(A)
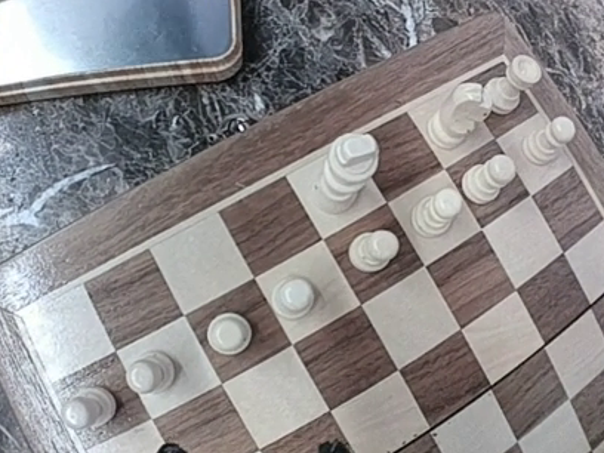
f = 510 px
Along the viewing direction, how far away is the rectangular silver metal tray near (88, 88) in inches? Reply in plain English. Maybe 8.7 inches.
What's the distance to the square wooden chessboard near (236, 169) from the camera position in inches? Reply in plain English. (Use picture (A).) I'd say 8.0 inches.
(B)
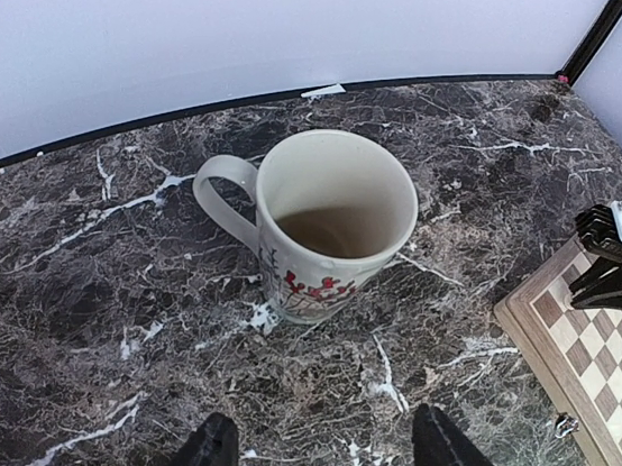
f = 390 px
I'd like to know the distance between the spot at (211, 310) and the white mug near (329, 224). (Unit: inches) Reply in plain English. It's about 4.7 inches.
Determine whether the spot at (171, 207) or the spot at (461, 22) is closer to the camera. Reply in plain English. the spot at (171, 207)
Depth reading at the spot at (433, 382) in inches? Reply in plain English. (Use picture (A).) 7.6 inches from the camera.
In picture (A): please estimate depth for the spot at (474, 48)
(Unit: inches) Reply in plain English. I'd estimate 8.9 inches.
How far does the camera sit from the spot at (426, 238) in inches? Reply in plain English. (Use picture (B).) I'd say 14.8 inches.
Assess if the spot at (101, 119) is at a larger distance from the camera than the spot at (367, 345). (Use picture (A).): Yes
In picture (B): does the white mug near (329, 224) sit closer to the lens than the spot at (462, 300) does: Yes
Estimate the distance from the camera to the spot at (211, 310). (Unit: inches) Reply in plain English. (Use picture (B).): That's 12.1 inches.
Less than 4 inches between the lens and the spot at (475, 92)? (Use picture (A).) No
